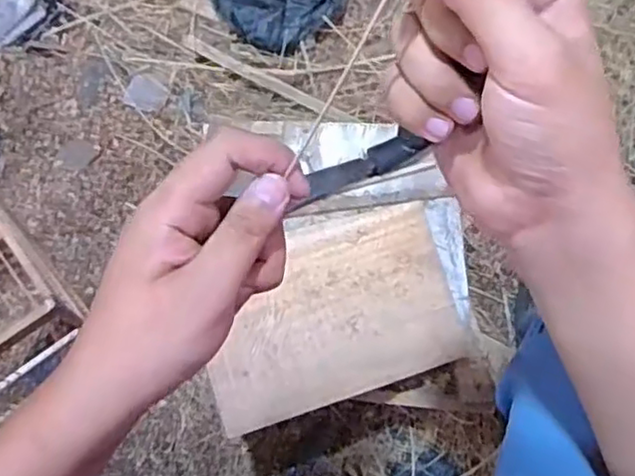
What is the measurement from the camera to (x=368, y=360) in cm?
71.8

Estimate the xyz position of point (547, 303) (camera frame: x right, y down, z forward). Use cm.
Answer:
(10.7, 3.1, 30.3)

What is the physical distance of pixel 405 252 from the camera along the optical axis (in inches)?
29.63

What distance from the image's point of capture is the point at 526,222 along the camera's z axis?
11.16 inches

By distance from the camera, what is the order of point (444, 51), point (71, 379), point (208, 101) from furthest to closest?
point (208, 101) > point (71, 379) > point (444, 51)

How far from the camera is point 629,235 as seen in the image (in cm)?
27.3

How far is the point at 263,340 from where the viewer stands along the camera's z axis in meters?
0.694

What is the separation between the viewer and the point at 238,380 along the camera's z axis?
683mm

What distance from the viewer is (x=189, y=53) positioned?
41.13 inches

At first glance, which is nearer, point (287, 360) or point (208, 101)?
point (287, 360)

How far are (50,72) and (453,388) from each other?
2.500 feet

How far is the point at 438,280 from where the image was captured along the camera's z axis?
757mm

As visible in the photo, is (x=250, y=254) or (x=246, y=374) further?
(x=246, y=374)

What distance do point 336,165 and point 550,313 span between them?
0.518 metres

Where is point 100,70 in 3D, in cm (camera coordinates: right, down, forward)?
(-33.0, -25.3, 103.9)

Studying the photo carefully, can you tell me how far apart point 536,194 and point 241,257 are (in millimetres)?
129

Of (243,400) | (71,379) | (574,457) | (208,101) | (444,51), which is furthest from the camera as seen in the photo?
(208,101)

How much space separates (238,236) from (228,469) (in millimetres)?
657

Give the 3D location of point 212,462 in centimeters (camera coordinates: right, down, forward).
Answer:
(-14.1, 30.1, 87.5)

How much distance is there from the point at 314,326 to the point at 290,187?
0.424 m

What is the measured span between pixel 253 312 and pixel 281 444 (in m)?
0.265

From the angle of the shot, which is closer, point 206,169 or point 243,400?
point 206,169

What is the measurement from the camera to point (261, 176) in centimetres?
30.0
